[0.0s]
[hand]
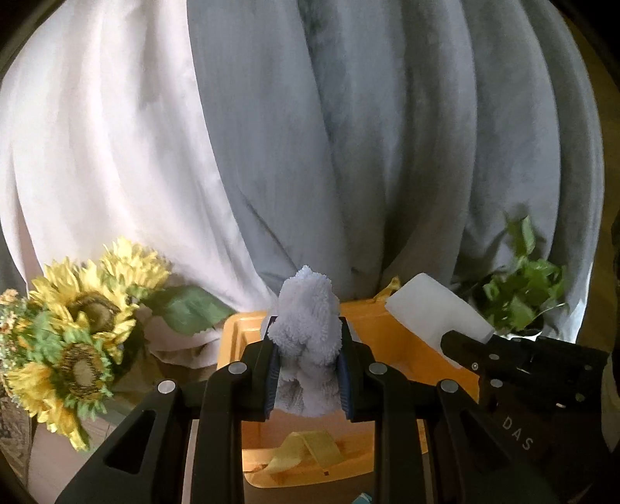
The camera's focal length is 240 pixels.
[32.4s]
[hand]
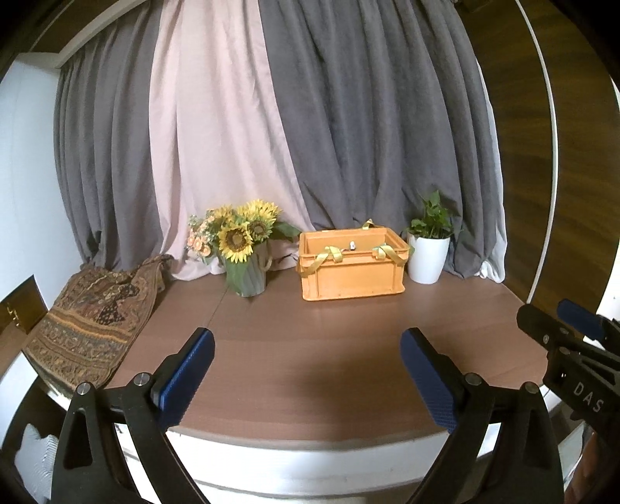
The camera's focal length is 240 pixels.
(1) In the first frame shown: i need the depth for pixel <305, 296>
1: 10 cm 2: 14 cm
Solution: 1: 10 cm
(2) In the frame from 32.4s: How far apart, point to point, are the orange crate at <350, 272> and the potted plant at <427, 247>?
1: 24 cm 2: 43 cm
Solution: 1: 24 cm
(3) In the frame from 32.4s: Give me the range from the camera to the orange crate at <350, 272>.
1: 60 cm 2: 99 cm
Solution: 1: 60 cm
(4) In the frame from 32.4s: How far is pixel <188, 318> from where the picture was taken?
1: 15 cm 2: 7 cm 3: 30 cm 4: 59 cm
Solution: 4: 59 cm
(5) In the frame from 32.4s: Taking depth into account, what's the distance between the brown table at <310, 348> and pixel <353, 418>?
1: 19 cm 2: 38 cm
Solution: 1: 19 cm
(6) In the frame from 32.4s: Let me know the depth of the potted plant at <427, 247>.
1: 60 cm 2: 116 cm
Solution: 1: 60 cm
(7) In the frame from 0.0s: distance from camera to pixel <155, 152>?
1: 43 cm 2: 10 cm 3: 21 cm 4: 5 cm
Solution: 3: 21 cm
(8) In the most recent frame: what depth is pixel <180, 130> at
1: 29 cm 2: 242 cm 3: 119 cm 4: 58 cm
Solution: 4: 58 cm
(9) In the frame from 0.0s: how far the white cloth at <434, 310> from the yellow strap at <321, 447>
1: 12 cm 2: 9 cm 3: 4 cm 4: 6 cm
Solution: 1: 12 cm
